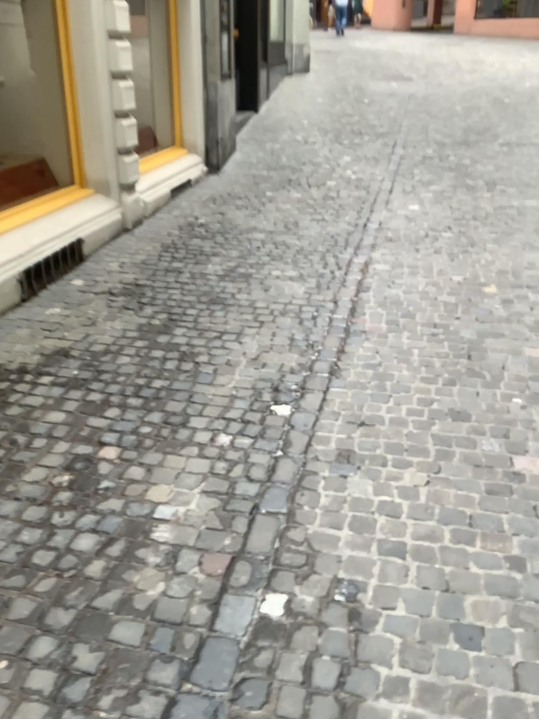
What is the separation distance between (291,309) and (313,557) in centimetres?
212

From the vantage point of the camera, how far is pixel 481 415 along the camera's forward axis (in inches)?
120

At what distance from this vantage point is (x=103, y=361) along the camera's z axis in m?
3.56

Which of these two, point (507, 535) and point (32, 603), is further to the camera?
point (507, 535)

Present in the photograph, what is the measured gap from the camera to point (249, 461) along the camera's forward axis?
276 cm

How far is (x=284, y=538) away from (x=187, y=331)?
5.78 feet

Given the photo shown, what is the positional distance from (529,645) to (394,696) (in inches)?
17.2

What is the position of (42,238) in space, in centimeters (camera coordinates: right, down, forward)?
(-155, -83, 460)

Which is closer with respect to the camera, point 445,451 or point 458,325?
point 445,451

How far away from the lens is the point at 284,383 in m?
3.35

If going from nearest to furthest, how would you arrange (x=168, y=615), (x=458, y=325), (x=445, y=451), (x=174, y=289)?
1. (x=168, y=615)
2. (x=445, y=451)
3. (x=458, y=325)
4. (x=174, y=289)

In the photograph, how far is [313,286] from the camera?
4416mm

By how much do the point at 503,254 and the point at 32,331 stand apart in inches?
128

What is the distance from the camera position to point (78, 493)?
2571 mm

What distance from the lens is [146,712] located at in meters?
1.75

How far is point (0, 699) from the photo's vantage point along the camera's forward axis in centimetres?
178

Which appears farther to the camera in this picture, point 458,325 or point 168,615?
point 458,325

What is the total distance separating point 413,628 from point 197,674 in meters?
0.63

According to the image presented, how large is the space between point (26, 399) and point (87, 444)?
0.54m

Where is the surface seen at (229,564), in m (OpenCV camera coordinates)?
(-0.13, 0.67, 2.24)

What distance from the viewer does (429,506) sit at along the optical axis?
2.49 meters

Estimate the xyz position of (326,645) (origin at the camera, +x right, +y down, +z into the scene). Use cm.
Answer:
(16, 81, 195)

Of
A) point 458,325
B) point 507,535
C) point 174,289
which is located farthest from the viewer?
point 174,289
